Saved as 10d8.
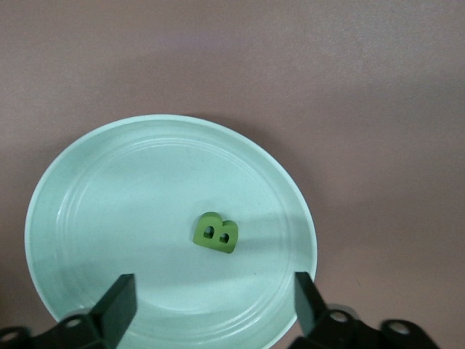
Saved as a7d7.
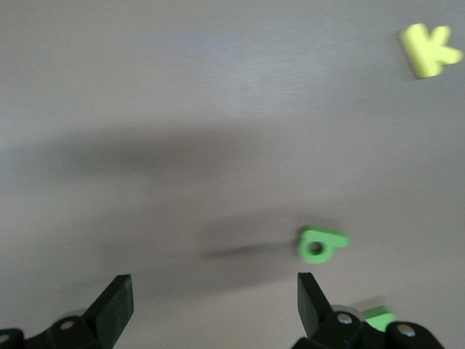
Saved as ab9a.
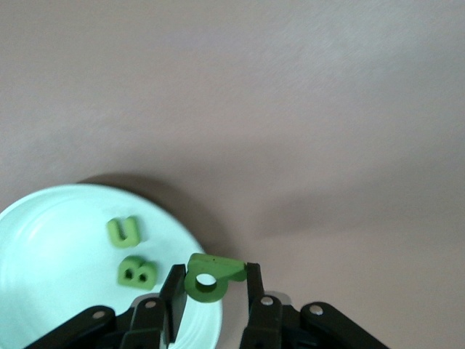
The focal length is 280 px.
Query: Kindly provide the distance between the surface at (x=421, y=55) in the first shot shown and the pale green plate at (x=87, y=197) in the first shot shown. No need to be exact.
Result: approx. 25 centimetres
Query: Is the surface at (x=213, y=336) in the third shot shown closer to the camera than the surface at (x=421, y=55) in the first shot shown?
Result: no
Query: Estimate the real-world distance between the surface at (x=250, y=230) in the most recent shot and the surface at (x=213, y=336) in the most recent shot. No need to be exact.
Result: approx. 9 centimetres
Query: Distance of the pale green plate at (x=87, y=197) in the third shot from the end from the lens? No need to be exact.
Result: approx. 20 centimetres
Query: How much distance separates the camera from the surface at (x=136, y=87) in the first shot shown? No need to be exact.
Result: approx. 19 centimetres
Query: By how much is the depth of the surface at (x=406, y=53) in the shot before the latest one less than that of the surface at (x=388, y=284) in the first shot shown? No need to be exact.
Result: 5 centimetres
